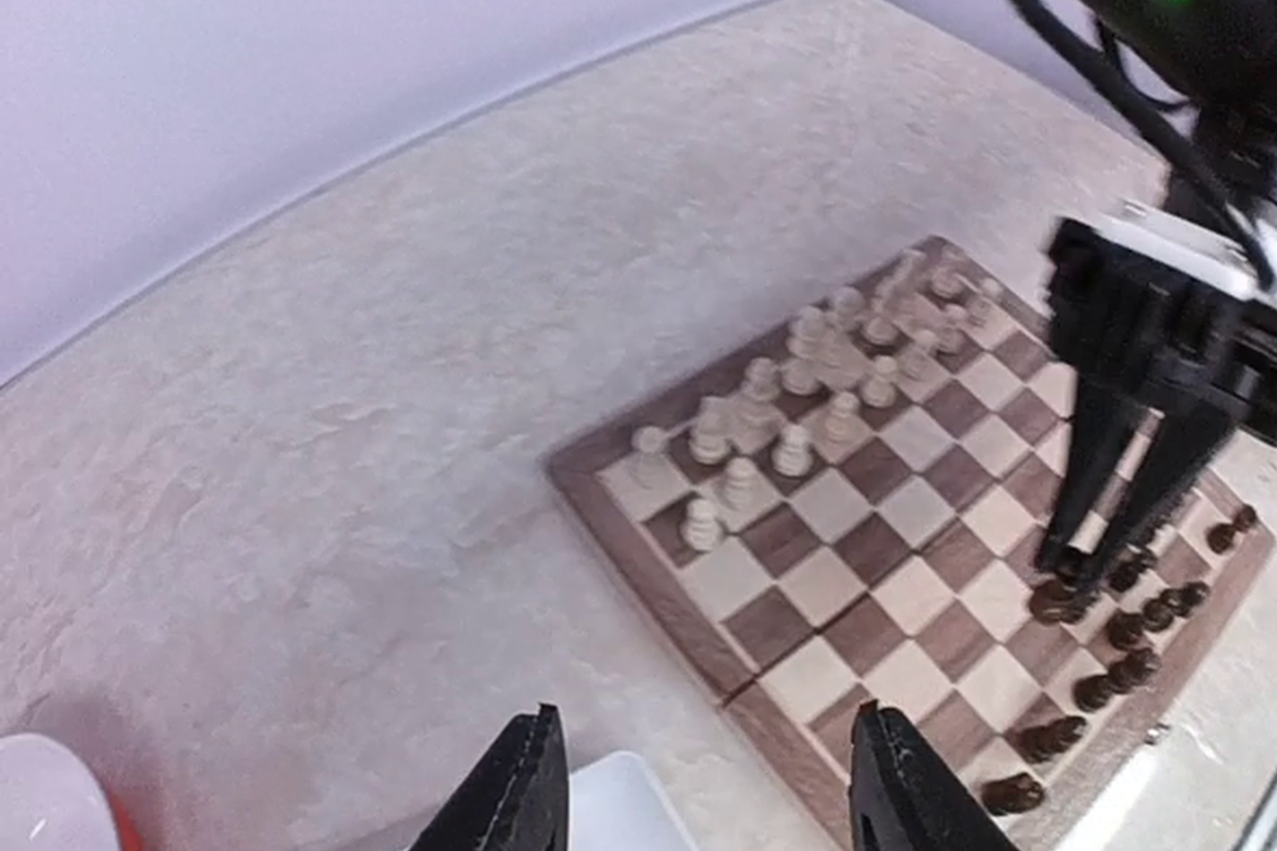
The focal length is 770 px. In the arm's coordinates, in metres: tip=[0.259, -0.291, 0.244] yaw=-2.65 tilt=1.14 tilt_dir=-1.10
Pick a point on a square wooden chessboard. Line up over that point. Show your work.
Square wooden chessboard: pixel (871, 576)
Going straight down, the gripper lands at: (688, 844)
Error right in the image ≈ 0.083 m
Error up in the image ≈ 0.114 m
Image right, in the arm's axes = (cos(yaw), sin(yaw)) = (cos(-2.65), sin(-2.65)) = (-0.882, -0.472)
Image up, in the arm's axes = (-sin(yaw), cos(yaw)) = (0.472, -0.882)
Move = error right · image right + error up · image up = 0.083 · (-0.882, -0.472) + 0.114 · (0.472, -0.882) = (-0.019, -0.140) m
New position = tip + move = (0.259, -0.291) + (-0.019, -0.140) = (0.240, -0.431) m
Distance to move = √((-0.019)² + (-0.140)²) = 0.141 m
Lined up before moving (within 0.02 m)? 0.141 ≥ 0.02, so no
